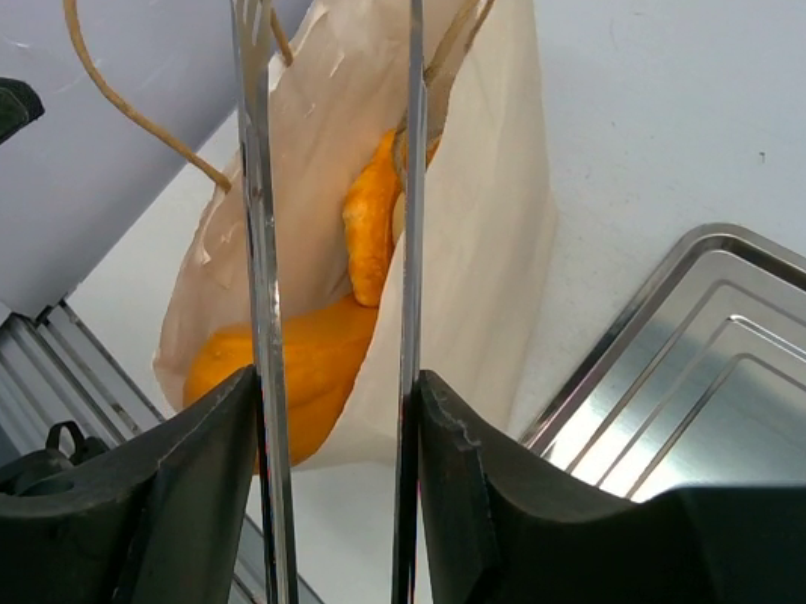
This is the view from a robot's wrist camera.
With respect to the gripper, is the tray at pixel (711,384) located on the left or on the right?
right

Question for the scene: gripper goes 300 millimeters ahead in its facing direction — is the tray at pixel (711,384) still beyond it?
no

